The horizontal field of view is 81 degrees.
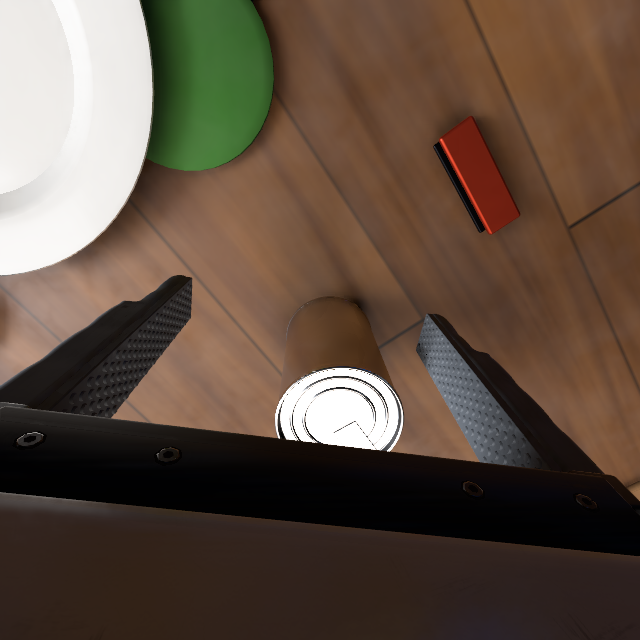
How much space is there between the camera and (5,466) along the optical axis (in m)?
0.060

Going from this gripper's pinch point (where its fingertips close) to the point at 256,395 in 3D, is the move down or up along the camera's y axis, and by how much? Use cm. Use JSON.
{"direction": "down", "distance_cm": 6.6}

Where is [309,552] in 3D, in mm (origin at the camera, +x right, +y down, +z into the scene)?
(-2, 34, 55)

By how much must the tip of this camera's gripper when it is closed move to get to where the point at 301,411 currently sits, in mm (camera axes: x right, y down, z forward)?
(-4, 50, -13)

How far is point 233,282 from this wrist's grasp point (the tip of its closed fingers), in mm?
94

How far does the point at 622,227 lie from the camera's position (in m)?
0.270

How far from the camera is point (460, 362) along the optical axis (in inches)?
6.27

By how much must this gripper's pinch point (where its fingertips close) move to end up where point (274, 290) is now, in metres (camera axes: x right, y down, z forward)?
(-0.028, -0.020, 0.072)

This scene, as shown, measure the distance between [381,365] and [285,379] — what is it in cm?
5.3

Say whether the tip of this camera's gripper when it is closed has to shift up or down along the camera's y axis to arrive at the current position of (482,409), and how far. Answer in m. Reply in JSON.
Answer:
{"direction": "down", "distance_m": 0.036}

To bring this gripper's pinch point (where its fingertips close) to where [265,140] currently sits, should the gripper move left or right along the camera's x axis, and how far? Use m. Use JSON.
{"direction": "left", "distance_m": 0.030}

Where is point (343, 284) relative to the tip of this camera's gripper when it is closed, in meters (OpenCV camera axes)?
(0.024, -0.024, 0.072)

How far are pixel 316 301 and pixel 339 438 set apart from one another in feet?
0.365

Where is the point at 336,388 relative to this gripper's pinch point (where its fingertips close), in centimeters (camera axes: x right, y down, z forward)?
(1.4, 3.7, -1.9)

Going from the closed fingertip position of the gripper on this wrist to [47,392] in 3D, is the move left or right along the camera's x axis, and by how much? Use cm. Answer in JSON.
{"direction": "left", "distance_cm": 6.3}

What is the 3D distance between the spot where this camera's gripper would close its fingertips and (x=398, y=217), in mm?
108

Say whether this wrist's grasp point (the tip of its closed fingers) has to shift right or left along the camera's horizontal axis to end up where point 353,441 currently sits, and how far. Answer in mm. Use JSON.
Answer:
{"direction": "right", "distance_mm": 24}

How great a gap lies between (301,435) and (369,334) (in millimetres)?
80

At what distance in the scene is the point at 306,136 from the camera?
24.2 cm

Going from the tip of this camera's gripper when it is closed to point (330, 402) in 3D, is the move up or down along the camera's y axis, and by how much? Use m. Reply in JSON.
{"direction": "down", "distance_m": 0.045}
